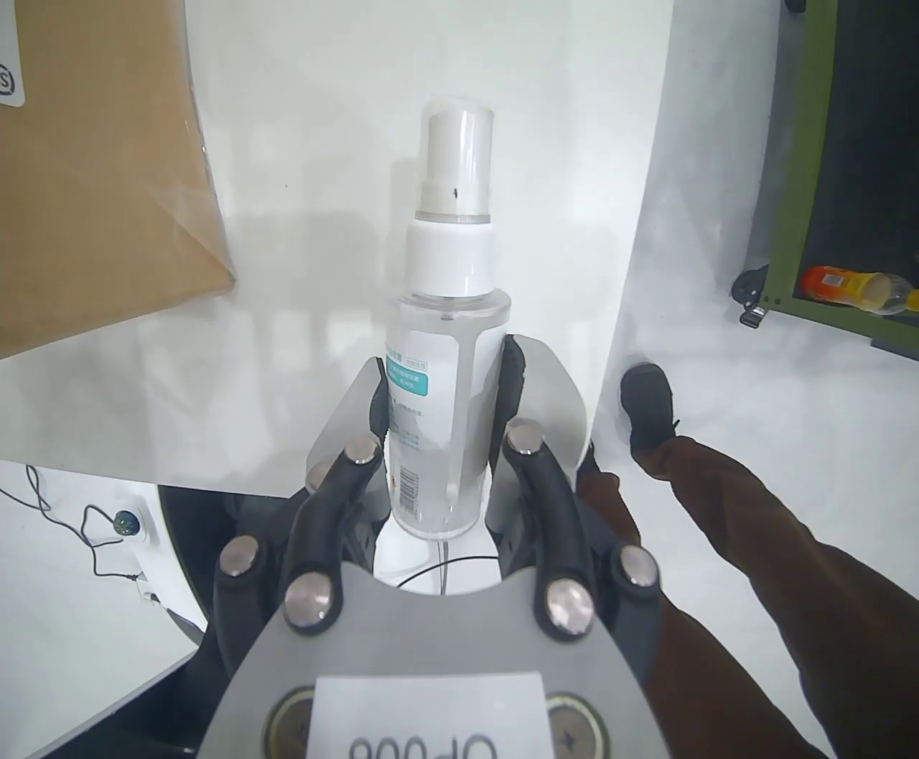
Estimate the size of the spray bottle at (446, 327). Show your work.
Actual size ~ 13.3 cm
Opposite edges: (416, 535), (479, 105)
Size in the image = sqrt((479 - 416)**2 + (535 - 105)**2) = 435 px
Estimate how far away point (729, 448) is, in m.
0.854
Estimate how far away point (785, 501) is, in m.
0.897
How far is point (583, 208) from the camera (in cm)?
13.2
